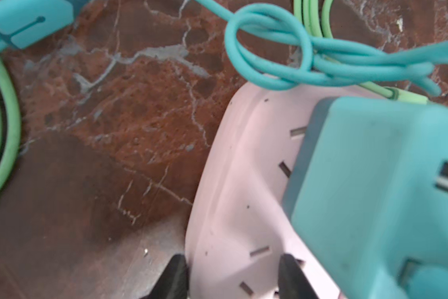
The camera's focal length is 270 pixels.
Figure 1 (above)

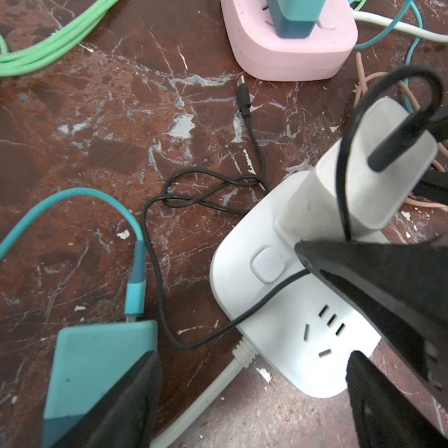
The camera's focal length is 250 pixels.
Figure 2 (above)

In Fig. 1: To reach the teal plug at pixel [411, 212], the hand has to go right.
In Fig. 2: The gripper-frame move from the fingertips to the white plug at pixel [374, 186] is 4 centimetres right, 6 centimetres up and 2 centimetres forward.
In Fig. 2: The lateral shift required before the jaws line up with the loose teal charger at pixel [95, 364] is 7 centimetres left.
